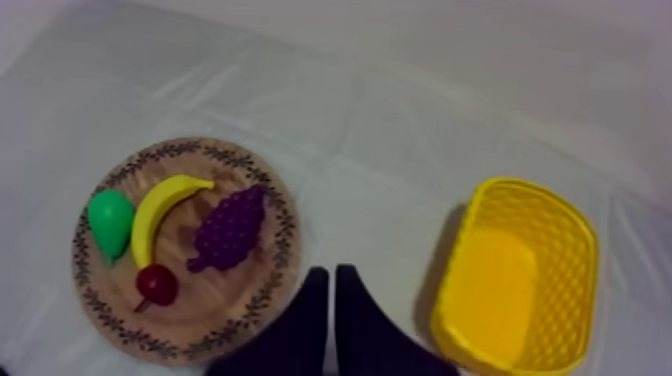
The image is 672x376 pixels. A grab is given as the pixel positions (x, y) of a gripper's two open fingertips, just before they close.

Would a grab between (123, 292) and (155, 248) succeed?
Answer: No

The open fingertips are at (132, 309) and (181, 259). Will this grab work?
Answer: Yes

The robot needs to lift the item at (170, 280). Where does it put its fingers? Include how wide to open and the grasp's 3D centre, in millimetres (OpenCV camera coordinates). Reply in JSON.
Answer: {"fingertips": [[142, 309], [175, 263]], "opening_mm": 68, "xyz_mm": [-215, 110, 397]}

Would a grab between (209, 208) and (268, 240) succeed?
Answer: Yes

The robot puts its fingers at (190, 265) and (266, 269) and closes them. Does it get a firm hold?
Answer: No

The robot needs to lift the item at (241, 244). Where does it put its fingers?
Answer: [[200, 219], [264, 245]]

